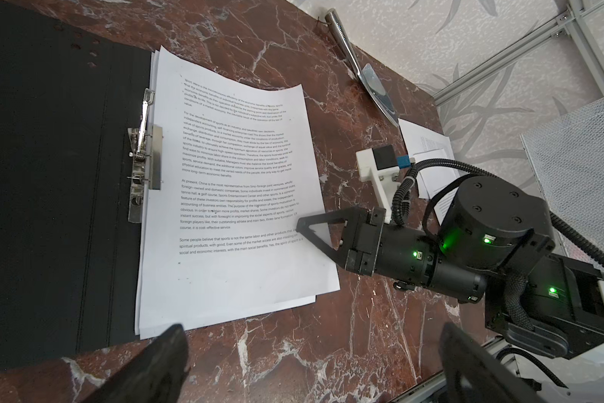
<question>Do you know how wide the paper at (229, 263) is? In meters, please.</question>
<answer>0.241</answer>
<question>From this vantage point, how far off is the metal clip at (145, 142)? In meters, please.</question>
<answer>0.284</answer>
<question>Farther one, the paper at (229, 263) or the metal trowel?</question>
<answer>metal trowel</answer>
